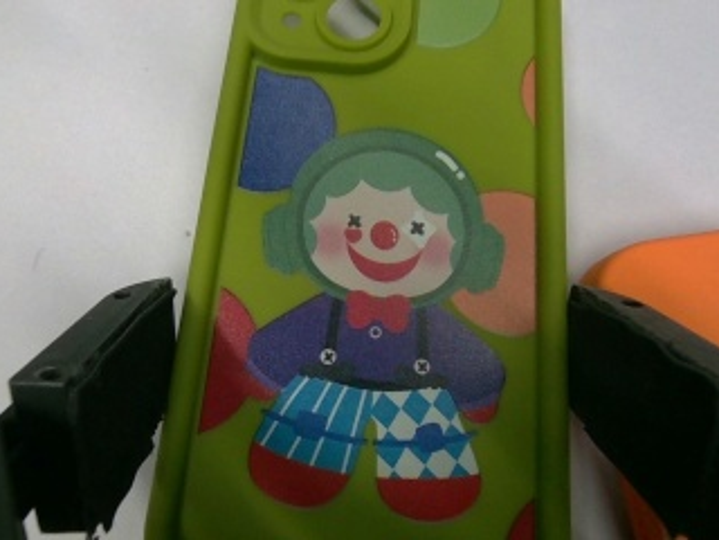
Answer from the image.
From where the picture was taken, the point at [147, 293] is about 8.0 cm away.
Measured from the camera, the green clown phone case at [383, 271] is 8.8 cm away.
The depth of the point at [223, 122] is 9.2 cm.
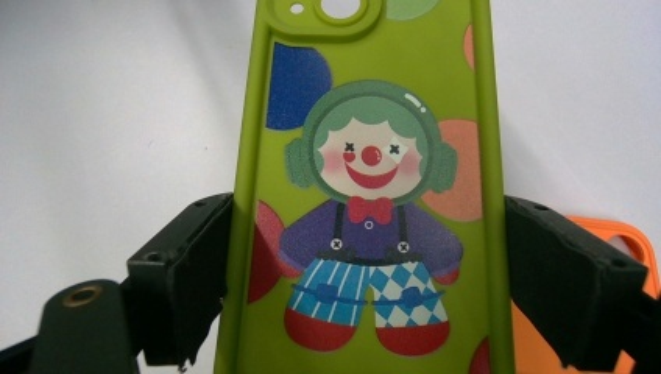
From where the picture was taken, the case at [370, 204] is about 8.4 cm away.
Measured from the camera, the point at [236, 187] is 8.6 cm away.
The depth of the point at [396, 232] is 8.2 cm.
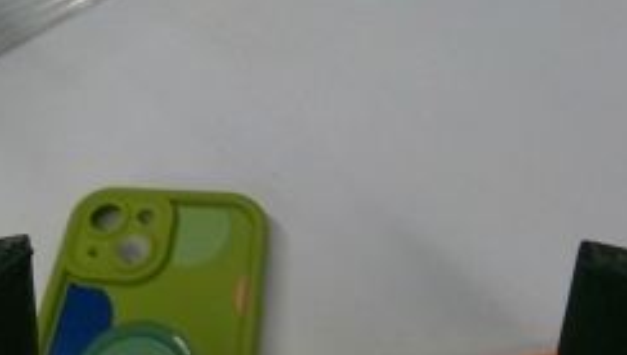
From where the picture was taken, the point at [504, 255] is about 21.4 cm away.
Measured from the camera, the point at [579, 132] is 25.2 cm away.
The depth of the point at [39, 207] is 22.1 cm.
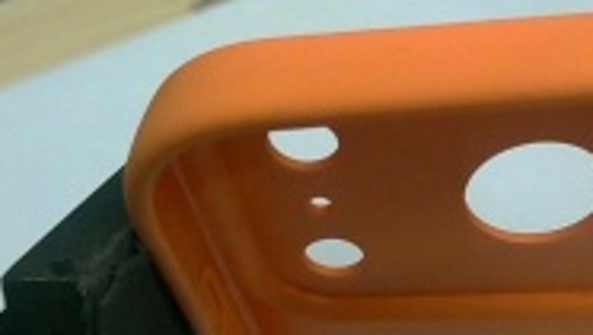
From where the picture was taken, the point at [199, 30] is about 38.1 cm away.
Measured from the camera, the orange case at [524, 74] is 5.5 cm away.
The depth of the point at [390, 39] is 6.3 cm.
